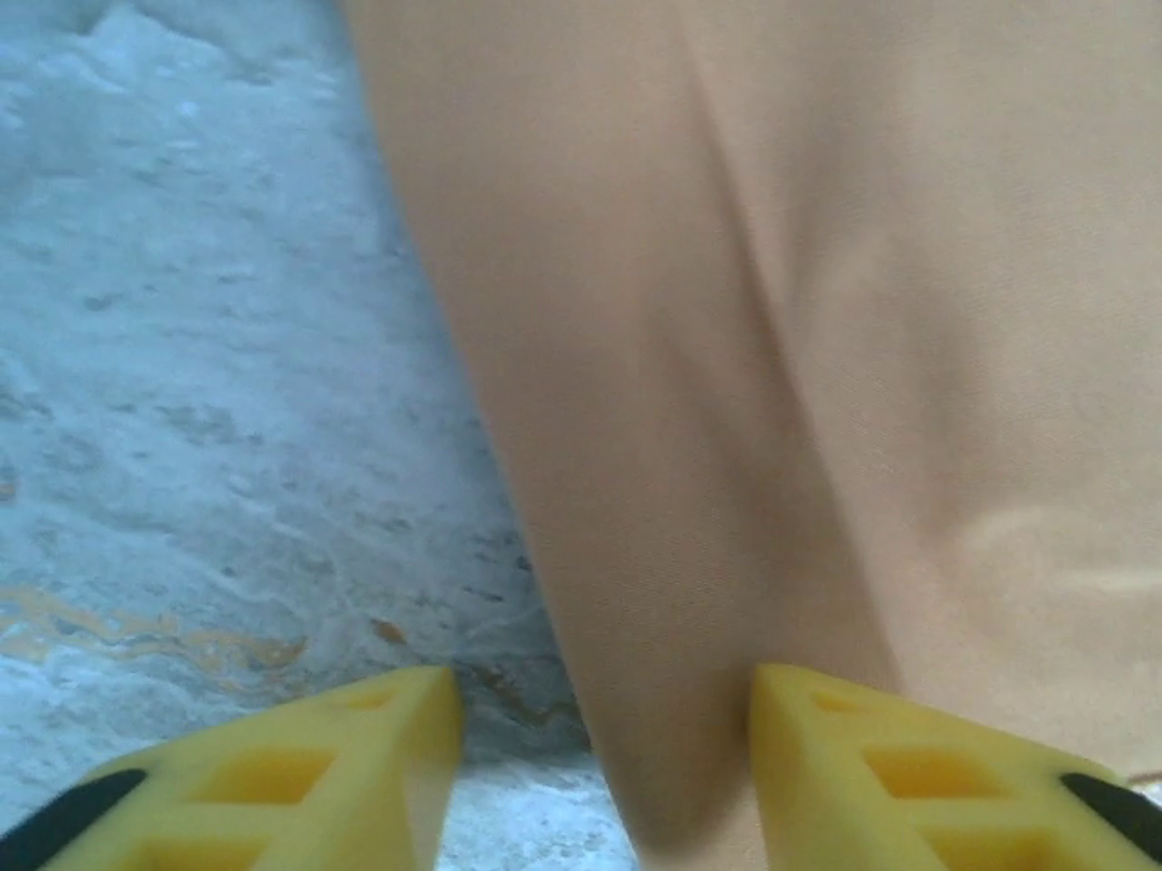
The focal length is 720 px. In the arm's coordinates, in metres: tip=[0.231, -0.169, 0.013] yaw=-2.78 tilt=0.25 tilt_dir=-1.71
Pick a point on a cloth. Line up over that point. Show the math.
Cloth: pixel (796, 276)
Spot straight below the gripper: (599, 702)
Error right in the picture ≈ 0.022 m
Error up in the picture ≈ 0.055 m
Picture right, in the arm's axes = (cos(yaw), sin(yaw)) = (cos(-2.78), sin(-2.78)) = (-0.935, -0.354)
Picture up, in the arm's axes = (-sin(yaw), cos(yaw)) = (0.354, -0.935)
Move = error right × picture right + error up × picture up = 0.022 × (-0.935, -0.354) + 0.055 × (0.354, -0.935) = (-0.001, -0.059) m
Target = tip + move = (0.231, -0.169) + (-0.001, -0.059) = (0.230, -0.228) m
Length of the move = √((-0.001)² + (-0.059)²) = 0.059 m
Lined up to begin with (within 0.02 m)? 0.059 ≥ 0.02, so no
